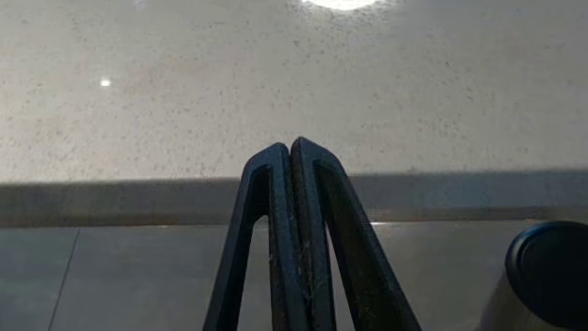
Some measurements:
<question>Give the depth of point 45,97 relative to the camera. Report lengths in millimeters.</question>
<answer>Approximately 474mm.</answer>
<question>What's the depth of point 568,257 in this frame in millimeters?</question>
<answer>About 968mm from the camera.</answer>
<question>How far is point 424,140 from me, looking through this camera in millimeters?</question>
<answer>Depth: 421mm.</answer>
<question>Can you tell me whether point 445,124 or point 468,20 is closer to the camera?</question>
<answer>That would be point 445,124.</answer>
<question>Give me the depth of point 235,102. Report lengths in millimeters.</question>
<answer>Roughly 455mm.</answer>
